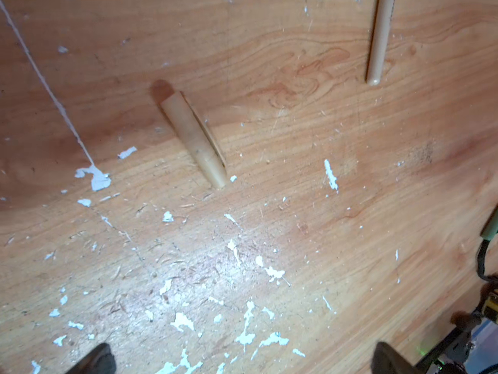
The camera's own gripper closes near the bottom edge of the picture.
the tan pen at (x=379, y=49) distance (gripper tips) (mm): 235
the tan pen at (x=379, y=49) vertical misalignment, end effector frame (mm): up 101
